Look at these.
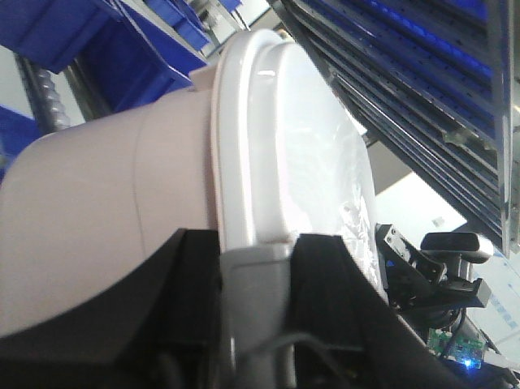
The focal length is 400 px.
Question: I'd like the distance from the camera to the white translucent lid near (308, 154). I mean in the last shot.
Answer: It's roughly 16.0 cm from the lens.

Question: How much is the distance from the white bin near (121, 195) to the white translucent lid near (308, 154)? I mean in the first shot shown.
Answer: Just about 7.4 cm.

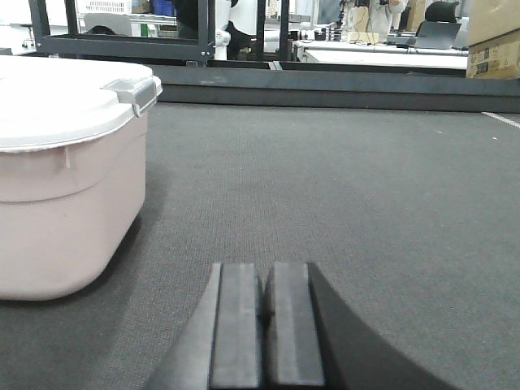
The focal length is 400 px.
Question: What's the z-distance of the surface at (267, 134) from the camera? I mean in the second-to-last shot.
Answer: It's 12.8 cm away.

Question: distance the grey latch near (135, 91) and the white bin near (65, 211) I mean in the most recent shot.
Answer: roughly 11.4 cm

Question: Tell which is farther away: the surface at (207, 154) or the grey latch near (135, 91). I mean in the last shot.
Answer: The surface at (207, 154) is further away.

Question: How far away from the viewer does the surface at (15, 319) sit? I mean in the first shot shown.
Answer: Approximately 16.0 cm.

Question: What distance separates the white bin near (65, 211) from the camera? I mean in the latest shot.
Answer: The white bin near (65, 211) sits about 27.4 cm away.

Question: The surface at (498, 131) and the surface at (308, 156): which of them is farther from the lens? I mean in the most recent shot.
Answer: Farther: the surface at (498, 131)

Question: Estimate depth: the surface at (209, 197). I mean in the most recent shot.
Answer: Looks like 50.3 cm.

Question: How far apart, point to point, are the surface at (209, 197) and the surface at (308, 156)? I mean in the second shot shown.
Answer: roughly 21.6 cm

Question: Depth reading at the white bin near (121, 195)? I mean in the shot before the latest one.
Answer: That's 15.2 cm.

